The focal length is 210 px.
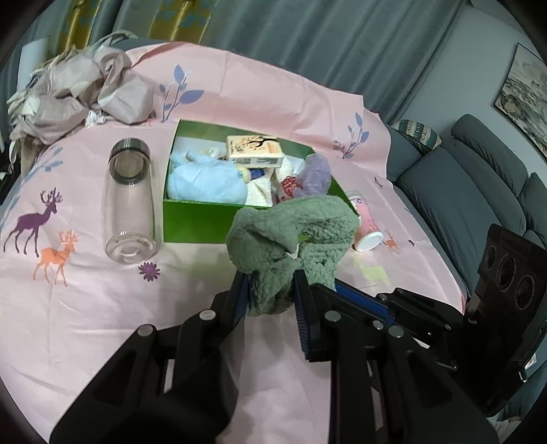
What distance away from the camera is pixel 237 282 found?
101mm

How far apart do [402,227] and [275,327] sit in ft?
1.65

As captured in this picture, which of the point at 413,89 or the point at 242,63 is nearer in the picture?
the point at 242,63

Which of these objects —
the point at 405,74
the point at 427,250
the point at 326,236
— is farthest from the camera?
the point at 405,74

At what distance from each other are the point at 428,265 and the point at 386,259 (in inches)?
8.64

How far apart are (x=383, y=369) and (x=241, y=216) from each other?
93 mm

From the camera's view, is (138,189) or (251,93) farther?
(251,93)

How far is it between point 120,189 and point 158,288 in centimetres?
16.1

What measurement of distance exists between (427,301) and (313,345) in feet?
0.41

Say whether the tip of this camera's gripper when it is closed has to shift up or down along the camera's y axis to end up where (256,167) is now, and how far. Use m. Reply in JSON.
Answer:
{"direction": "up", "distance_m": 0.110}

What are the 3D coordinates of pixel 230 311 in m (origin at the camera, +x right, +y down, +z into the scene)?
(-0.018, 0.036, 0.080)

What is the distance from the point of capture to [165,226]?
0.20m

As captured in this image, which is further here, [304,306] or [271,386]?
[271,386]

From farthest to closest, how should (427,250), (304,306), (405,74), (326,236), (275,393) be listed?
1. (405,74)
2. (427,250)
3. (275,393)
4. (326,236)
5. (304,306)

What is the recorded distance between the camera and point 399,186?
90.9 cm

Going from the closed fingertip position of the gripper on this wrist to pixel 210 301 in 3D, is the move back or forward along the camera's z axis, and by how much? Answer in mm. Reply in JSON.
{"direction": "forward", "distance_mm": 72}

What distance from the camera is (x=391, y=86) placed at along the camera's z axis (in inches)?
41.40

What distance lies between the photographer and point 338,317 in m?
0.07

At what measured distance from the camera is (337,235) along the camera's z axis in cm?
12.2

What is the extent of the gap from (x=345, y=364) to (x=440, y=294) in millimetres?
542

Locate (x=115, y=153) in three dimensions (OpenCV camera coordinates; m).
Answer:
(-0.209, -0.092, 0.207)

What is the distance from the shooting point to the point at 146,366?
47 millimetres

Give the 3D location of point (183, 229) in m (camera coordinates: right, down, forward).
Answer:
(-0.100, 0.007, 0.218)

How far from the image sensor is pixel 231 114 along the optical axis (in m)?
0.50

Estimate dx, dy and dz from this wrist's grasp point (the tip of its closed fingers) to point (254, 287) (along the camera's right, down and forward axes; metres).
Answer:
(-0.010, 0.000, -0.021)

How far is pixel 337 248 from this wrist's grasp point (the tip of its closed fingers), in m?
0.04

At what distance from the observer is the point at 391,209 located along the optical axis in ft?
1.88
